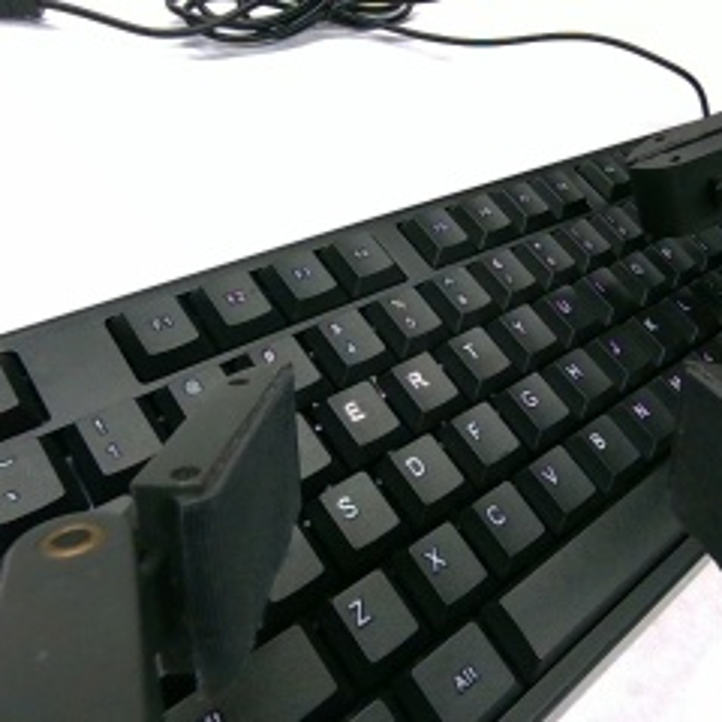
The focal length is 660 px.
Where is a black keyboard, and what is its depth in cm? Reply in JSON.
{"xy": [488, 323], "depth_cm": 18.2}
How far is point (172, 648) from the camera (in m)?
0.070
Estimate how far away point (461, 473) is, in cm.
15.4
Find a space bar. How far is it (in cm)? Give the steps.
Pixel: (555, 606)
Opposite edges: (568, 546), (616, 604)
Size in pixels = √((616 - 568)² + (604 - 546)²) = 75 px
True size ≈ 1.6 cm
Distance from the camera = focal length × true size / size in pixels = 660 × 1.6 / 75 = 14.1 cm
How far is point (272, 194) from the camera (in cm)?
21.6
